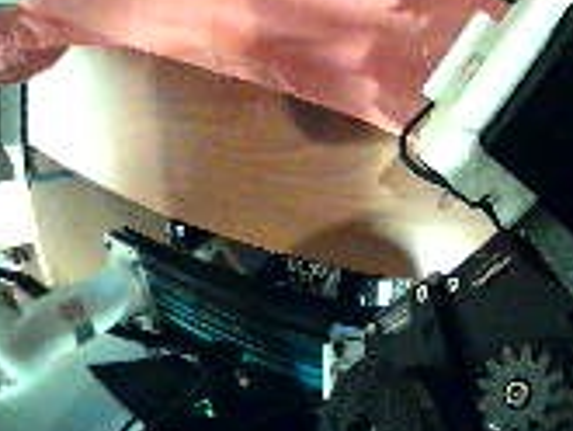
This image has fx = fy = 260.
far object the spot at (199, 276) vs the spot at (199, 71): The spot at (199, 276)
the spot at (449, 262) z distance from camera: 160 mm
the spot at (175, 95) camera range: 225 mm
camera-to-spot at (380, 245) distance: 179 mm
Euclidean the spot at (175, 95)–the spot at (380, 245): 220 mm
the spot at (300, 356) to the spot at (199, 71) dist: 355 mm
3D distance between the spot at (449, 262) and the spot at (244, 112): 185 mm
